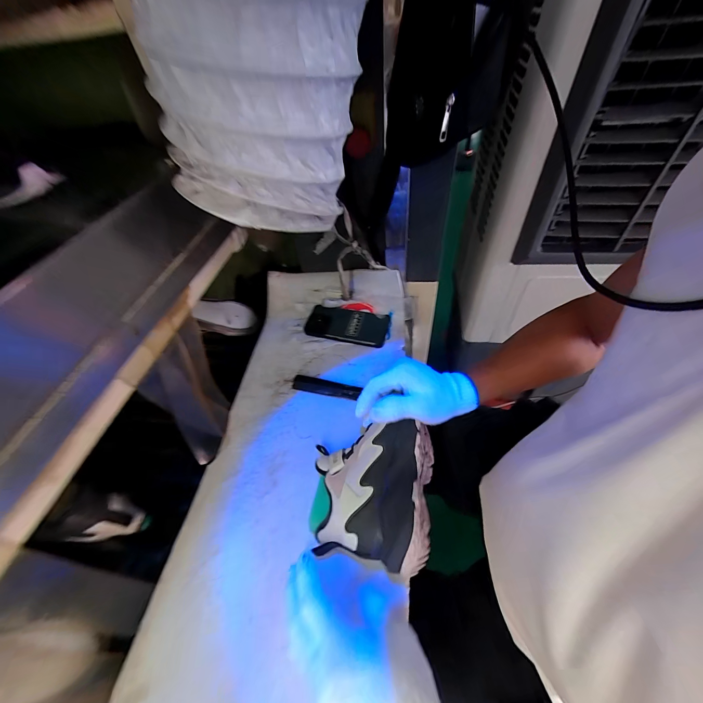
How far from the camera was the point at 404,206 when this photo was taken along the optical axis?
0.482 meters

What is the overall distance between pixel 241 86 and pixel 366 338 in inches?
15.78

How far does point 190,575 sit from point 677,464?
481mm

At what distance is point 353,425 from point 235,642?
0.924 feet

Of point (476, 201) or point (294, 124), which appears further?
point (476, 201)

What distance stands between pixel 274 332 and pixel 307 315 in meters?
0.079

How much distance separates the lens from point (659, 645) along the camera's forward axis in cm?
16.3

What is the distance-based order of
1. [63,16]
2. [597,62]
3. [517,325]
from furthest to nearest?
[517,325], [597,62], [63,16]

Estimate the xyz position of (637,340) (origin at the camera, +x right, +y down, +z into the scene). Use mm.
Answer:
(206, -8, 216)

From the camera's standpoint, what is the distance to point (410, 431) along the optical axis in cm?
37.3

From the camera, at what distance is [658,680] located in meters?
0.164

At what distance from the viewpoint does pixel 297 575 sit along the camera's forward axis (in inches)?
11.71

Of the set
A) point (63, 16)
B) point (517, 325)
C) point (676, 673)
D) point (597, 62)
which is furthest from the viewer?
point (517, 325)

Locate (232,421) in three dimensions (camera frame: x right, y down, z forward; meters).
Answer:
(-0.199, 0.117, 0.497)

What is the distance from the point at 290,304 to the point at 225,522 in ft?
1.372

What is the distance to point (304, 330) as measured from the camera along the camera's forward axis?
0.614 metres

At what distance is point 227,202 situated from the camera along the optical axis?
33.3 centimetres

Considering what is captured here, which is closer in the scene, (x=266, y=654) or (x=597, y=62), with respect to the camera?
(x=266, y=654)

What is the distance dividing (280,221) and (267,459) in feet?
1.108

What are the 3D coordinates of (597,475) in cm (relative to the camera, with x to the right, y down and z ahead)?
(17.0, 8.6, 20.7)

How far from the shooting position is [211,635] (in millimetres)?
328

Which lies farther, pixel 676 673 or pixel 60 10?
pixel 60 10

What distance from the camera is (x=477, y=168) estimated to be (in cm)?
78.0
